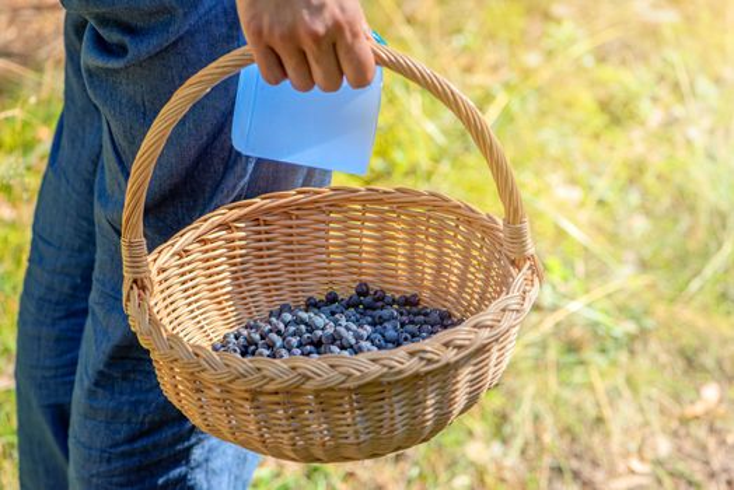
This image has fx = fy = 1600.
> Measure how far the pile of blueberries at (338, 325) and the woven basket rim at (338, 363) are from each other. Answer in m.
approx. 0.18 meters
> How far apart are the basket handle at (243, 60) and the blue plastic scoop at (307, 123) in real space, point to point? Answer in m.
approx. 0.17 meters
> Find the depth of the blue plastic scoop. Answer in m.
approx. 1.30 meters
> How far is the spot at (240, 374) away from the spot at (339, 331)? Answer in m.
approx. 0.16 meters
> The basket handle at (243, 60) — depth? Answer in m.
approx. 1.14 meters
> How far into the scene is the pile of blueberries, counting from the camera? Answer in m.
approx. 1.25 meters
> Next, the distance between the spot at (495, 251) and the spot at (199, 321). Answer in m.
approx. 0.25 meters
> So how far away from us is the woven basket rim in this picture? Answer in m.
approx. 1.07 meters
